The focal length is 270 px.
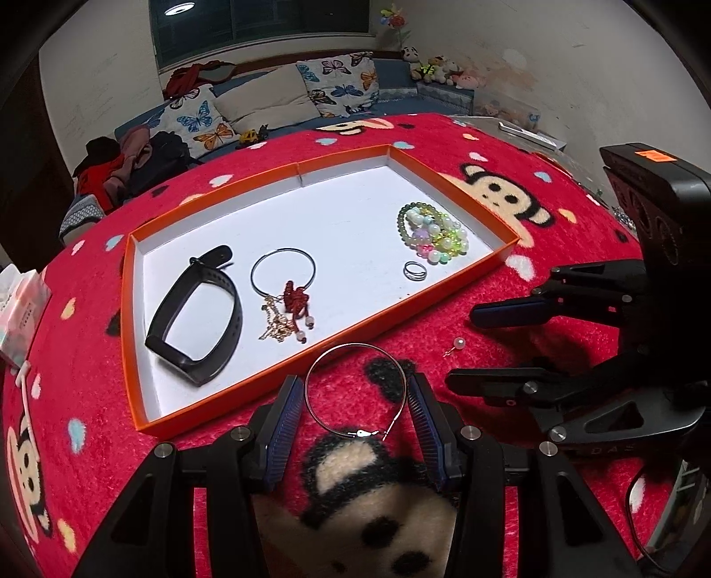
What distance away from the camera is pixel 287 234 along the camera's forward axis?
22.4 centimetres

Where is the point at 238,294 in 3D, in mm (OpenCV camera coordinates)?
(-79, -10, 172)

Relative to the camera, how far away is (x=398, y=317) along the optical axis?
16.5 centimetres

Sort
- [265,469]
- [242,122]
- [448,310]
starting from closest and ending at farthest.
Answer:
1. [265,469]
2. [448,310]
3. [242,122]

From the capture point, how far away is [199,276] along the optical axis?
186 mm

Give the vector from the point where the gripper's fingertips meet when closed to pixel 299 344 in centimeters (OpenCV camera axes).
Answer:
(-3.5, -1.3, 3.7)

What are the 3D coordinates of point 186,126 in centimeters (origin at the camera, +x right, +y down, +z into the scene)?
(-94.1, -101.8, 104.0)

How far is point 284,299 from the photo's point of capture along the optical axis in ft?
0.593

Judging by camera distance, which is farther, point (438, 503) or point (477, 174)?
point (477, 174)

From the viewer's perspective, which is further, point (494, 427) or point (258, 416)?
point (494, 427)

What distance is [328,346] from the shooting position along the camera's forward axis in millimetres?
140

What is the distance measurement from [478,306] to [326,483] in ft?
0.469

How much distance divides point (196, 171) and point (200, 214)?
0.562 ft

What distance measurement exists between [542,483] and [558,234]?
301mm

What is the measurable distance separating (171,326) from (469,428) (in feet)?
0.645

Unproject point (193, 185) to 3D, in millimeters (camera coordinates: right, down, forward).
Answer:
(-219, -168, 294)

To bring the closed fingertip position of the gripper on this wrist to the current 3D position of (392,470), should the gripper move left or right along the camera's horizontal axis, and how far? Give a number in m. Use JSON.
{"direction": "right", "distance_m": 0.019}

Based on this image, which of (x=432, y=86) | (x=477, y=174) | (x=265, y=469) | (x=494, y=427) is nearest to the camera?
(x=265, y=469)

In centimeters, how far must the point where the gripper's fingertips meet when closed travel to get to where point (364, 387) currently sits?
2.6

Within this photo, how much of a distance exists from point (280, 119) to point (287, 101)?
182 mm

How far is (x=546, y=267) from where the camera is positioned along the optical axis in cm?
21.9

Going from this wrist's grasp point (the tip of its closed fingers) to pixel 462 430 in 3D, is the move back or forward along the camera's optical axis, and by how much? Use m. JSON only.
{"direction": "back", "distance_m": 0.052}

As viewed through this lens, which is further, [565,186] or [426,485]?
[565,186]

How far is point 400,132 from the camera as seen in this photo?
38.0cm

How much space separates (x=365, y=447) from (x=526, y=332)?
14.4 centimetres

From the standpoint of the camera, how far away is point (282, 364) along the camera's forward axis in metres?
0.128

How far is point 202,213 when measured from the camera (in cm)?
22.4
